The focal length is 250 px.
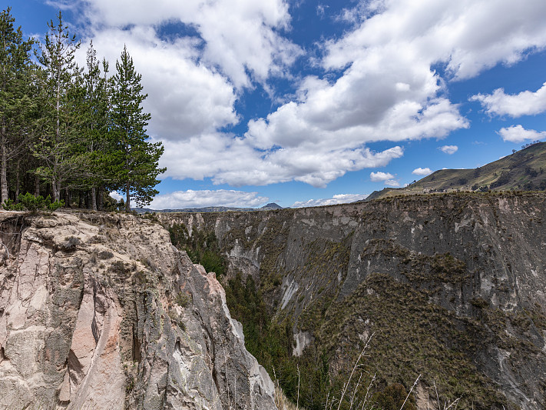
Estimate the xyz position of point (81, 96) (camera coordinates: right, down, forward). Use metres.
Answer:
(-15.39, -8.67, 19.80)

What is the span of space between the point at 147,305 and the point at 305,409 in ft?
90.9

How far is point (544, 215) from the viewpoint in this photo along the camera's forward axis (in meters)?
36.0

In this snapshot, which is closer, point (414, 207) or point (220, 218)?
point (414, 207)

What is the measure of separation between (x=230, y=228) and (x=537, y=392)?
5996cm

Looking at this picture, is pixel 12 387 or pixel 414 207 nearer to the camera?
pixel 12 387

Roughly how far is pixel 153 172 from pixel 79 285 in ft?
45.5

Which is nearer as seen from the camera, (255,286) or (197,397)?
(197,397)

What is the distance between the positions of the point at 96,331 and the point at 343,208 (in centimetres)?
4808

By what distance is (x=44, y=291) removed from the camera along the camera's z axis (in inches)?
351

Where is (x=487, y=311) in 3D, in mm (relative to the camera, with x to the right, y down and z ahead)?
(25965, 12928, 31842)

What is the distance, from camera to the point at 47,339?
844cm

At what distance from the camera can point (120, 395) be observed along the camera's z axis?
8574 millimetres

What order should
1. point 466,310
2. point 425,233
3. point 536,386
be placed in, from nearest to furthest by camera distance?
1. point 536,386
2. point 466,310
3. point 425,233

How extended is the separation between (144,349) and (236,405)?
676 centimetres

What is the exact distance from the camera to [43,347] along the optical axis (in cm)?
838

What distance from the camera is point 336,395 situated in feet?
101

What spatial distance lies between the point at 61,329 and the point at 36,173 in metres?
10.5

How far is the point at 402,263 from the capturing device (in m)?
39.8

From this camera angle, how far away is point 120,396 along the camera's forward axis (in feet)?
28.1

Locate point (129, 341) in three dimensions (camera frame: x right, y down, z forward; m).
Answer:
(-5.34, 5.05, 9.20)

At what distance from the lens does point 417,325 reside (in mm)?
34921

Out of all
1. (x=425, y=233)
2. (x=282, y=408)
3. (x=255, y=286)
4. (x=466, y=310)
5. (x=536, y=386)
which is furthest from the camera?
(x=255, y=286)
